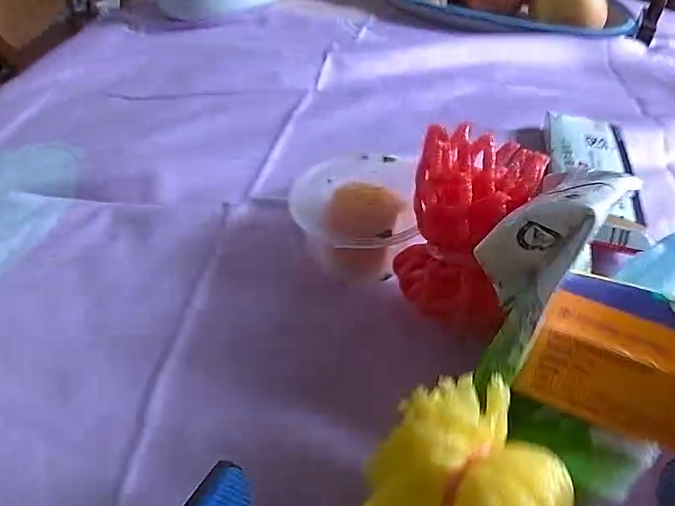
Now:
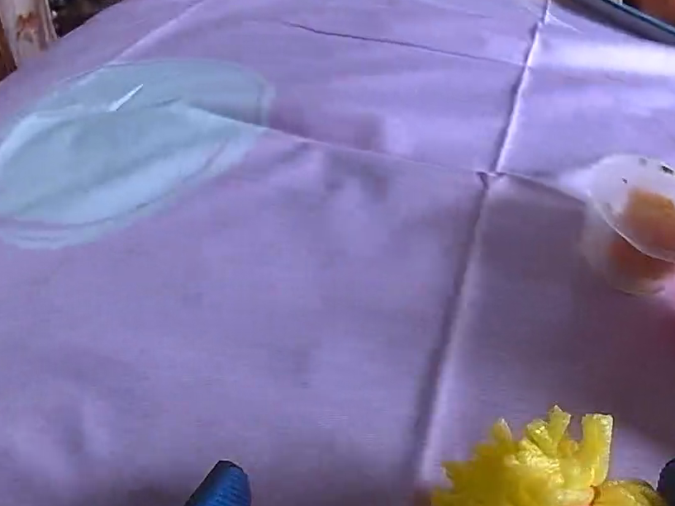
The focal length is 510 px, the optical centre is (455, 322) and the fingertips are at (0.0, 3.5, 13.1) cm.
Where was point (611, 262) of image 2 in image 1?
[332, 259]
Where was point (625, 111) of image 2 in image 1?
[411, 110]
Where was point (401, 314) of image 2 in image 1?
[142, 338]
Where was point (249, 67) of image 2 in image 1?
[73, 145]
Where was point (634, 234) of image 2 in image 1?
[335, 228]
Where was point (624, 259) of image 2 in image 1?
[338, 254]
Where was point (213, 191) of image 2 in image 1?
[32, 258]
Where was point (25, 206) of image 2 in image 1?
out of view
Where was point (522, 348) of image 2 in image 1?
[233, 354]
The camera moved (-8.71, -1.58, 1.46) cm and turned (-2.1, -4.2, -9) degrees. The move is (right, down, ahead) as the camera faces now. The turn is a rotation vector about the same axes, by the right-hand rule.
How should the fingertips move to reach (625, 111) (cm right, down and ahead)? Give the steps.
Match in image 1: (411, 110)
Lens distortion: too large to triangulate
Estimated depth ≈ 27.2 cm
Right of the camera ≈ 10.1 cm
Down from the camera ≈ -12.5 cm
From the fingertips = (right, down, depth) - fingertips = (10.1, -12.5, 27.2) - (0.0, 3.5, 13.1) = (10.1, -16.0, 14.1) cm
Would the fingertips close on that exact spot? no
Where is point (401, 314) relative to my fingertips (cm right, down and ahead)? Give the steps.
Match in image 1: (142, 338)
Lens distortion: too large to triangulate
Estimated depth ≈ 15.7 cm
Right of the camera = (x - centre x) * depth / focal length = (401 - 455) * 15.7 / 510 = -1.7 cm
Down from the camera = (y - centre y) * depth / focal length = (314 - 322) * 15.7 / 510 = -0.2 cm
From the fingertips = (right, down, depth) - fingertips = (-1.7, -0.2, 15.7) - (0.0, 3.5, 13.1) = (-1.7, -3.7, 2.6) cm
Would the fingertips close on that exact spot? no
